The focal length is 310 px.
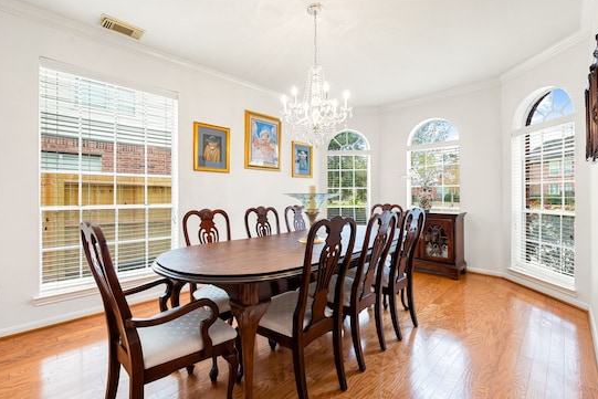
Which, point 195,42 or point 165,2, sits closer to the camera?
point 165,2

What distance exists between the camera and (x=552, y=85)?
343 centimetres

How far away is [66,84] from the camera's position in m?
2.79

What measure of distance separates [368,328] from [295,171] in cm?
296

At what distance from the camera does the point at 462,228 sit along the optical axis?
4.53m

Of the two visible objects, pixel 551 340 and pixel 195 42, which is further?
pixel 195 42

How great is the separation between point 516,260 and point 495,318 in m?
1.56

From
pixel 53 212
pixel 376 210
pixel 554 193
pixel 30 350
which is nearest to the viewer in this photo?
pixel 30 350

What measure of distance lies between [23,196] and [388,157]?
489 cm

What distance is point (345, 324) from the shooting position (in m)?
2.86

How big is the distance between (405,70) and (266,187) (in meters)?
2.47

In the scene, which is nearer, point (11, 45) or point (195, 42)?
point (11, 45)

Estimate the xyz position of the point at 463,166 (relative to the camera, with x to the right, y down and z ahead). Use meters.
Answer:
(2.46, -0.50, 4.59)

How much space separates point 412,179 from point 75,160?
4.66 metres

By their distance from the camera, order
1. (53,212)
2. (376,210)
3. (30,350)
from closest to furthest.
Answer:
(30,350) → (53,212) → (376,210)

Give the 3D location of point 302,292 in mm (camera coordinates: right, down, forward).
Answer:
(16, 487, 1621)

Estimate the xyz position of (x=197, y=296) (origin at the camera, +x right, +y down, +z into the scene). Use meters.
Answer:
(-0.72, 0.69, 2.18)

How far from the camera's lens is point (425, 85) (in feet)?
14.5

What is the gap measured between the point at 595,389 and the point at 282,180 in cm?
391

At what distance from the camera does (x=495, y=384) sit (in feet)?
6.34

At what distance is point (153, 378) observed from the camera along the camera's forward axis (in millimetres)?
1362

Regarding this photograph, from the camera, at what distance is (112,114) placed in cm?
310

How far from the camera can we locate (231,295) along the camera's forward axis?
1.60 metres
